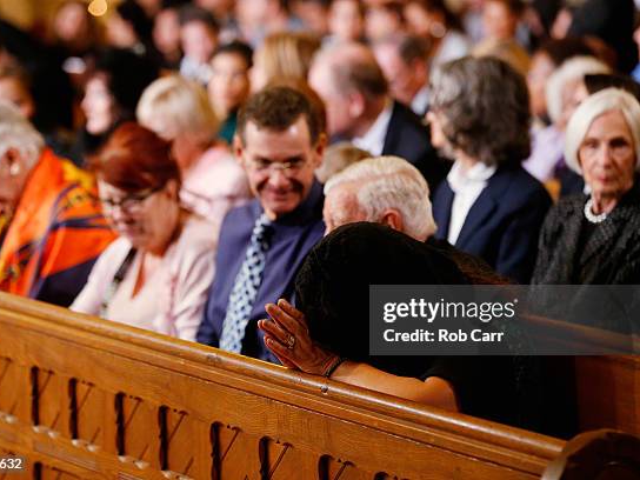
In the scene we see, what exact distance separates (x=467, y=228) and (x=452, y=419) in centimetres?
301

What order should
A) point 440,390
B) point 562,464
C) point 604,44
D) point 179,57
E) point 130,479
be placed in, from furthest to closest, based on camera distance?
point 179,57 > point 604,44 > point 130,479 > point 440,390 > point 562,464

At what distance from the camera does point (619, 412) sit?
5.07 m

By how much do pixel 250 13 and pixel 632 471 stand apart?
14.1 m

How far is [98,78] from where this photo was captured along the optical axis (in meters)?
10.9

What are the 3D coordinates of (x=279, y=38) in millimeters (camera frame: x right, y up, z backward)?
(-206, 1026, -11007)

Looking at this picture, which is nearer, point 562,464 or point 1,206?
point 562,464

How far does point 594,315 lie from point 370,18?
1008cm

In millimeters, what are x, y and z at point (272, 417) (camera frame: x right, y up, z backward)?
(-107, -399, -4878)

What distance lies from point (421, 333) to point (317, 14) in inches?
532

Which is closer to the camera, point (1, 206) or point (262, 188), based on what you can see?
point (262, 188)

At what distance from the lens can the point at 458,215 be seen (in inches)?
289

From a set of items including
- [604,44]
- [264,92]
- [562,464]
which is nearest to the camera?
[562,464]

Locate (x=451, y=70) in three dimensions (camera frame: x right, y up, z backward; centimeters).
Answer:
(46, 60, -761)

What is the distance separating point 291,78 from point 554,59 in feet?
7.84

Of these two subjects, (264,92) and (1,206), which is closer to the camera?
(264,92)

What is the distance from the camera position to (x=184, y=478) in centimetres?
537

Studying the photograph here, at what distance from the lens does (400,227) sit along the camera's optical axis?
528 cm

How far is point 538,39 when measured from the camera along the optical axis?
1588cm

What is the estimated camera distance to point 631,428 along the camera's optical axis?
16.5 feet

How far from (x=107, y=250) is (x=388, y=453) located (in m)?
3.14

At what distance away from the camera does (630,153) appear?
639 centimetres

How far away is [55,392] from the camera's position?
608cm
